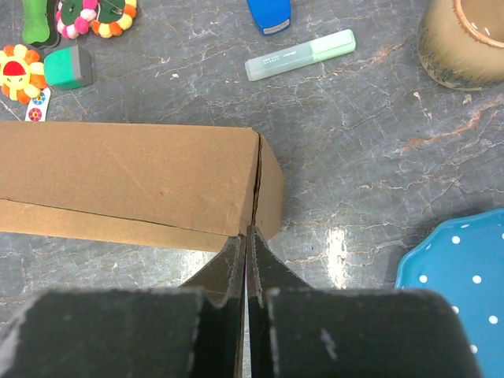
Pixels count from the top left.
**Question:** A tray lid slides in from the camera's right side. Which is hidden first: the blue eraser or the tan cup?
**Answer:** The tan cup.

**Question:** If the camera panned right, would the paper box located at (163, 185)'s distance from the centre of the view grow?
**Answer:** Yes.

**Question:** In photo terms, if a rope tied to the paper box located at (163, 185) is pulled rightwards, does the paper box located at (163, 185) move away from the centre or toward the centre?
**Answer:** Toward the centre.

**Question:** Of the tan cup or the blue eraser, which one would someone be wrong to call the one on the left in this photo?
**Answer:** The tan cup.

